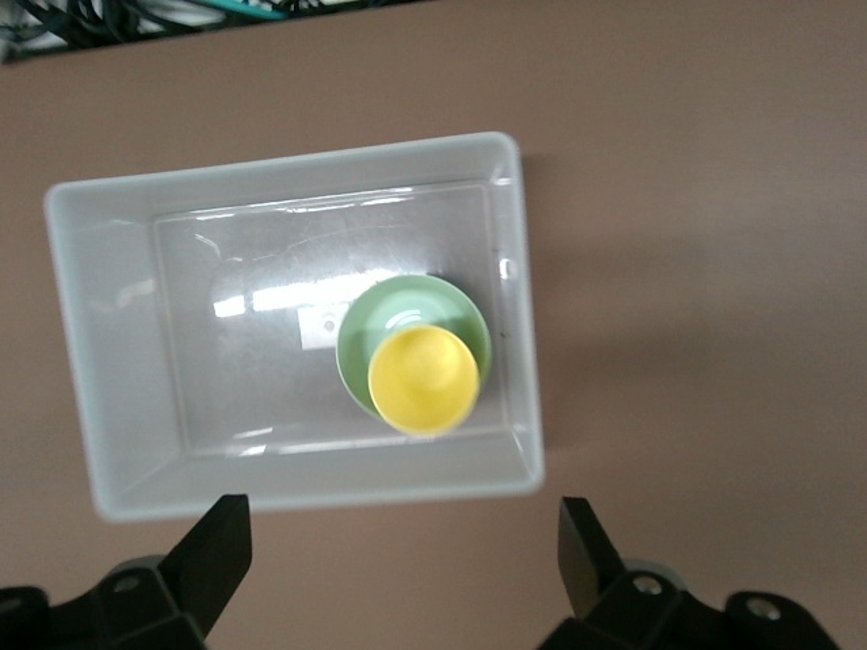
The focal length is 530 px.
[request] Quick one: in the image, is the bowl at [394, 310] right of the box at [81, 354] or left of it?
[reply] right
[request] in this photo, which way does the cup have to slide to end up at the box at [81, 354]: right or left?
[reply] left
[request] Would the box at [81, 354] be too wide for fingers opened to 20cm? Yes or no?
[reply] yes
